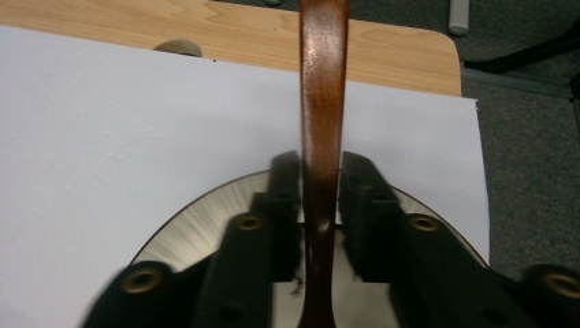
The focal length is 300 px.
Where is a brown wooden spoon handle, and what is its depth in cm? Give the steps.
Position in the image: (320, 176)
Opposite edges: (303, 163), (339, 164)
Span in pixels = sqrt((339 - 303)^2 + (164 - 163)^2) = 36 px
Actual span: about 1.0 cm
Distance = focal length * actual span / span in pixels = 300 * 1.0 / 36 = 8.3 cm
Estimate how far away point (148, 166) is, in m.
0.196
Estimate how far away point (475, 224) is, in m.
0.177
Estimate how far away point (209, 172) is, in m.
0.194
